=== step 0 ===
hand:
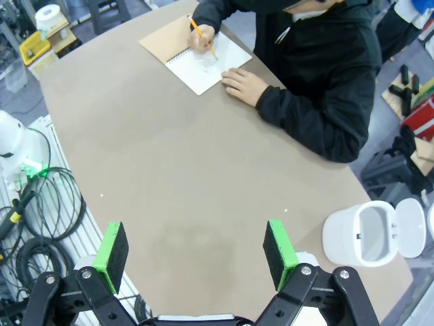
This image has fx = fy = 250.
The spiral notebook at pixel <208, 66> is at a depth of 25.3 inches.
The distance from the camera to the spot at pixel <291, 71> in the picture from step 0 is 25.1 inches.
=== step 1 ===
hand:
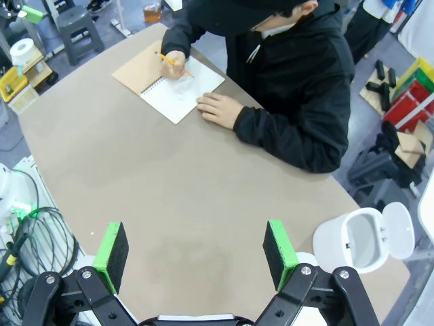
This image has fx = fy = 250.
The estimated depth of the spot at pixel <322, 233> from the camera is 20.1 inches.
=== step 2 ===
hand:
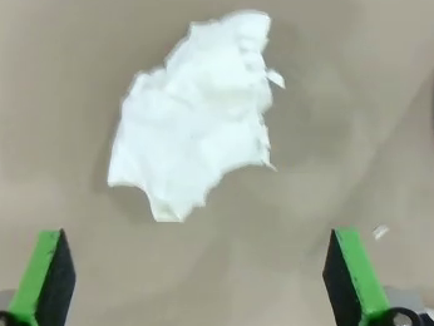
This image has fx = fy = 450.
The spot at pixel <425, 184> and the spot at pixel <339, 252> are 4.8 inches apart.
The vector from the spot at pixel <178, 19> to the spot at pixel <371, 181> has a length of 4.7 inches.
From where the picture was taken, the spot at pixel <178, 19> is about 6.6 inches away.
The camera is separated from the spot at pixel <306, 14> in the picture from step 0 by 19.2 inches.
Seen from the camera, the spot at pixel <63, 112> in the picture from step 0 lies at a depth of 22.7 inches.
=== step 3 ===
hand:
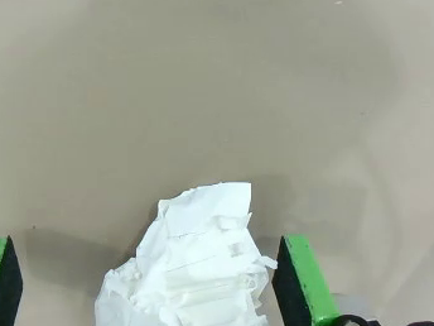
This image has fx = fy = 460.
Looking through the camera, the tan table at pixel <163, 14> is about 4.6 inches away.
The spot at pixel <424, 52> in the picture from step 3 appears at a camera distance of 5.2 inches.
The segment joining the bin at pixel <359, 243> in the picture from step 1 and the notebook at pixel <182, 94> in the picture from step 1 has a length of 24.2 inches.
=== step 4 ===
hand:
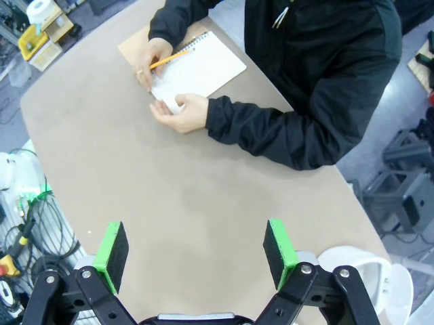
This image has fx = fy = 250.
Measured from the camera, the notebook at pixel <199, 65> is 21.6 inches away.
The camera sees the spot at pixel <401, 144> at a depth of 50.9 inches.
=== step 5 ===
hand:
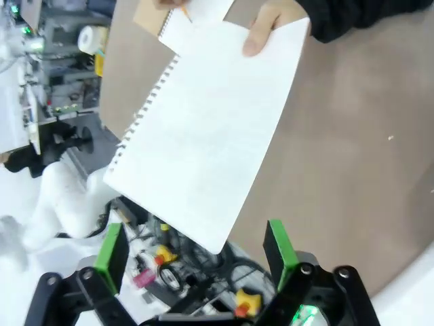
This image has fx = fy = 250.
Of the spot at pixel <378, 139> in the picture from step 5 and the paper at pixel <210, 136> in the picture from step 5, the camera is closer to the paper at pixel <210, 136> in the picture from step 5.
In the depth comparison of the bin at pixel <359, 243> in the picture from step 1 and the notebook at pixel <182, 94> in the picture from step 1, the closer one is the bin.
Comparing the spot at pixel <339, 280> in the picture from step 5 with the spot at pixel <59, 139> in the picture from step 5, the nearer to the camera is the spot at pixel <339, 280> in the picture from step 5.
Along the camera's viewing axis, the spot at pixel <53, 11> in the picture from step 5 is 59.0 inches out.
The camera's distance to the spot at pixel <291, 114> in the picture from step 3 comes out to 5.3 inches.
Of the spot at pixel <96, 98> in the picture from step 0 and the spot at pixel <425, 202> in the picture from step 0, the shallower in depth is the spot at pixel <96, 98> in the picture from step 0.
